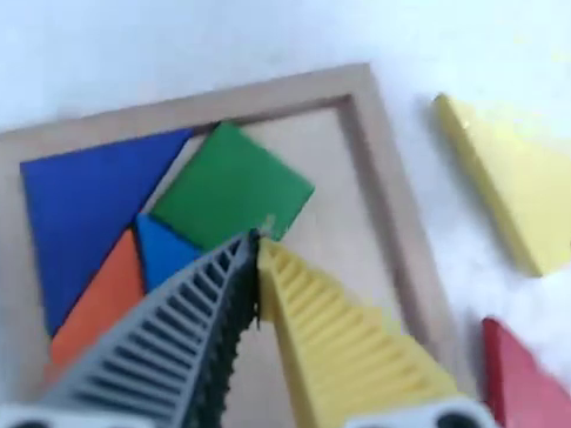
**Does the left half of the photo contain more or less of the large blue triangle at (89, 198) than the right half?**
more

**In the picture, if the green square slid a little to the left, would the sideways gap between the green square and the large blue triangle at (89, 198) widen?**
no

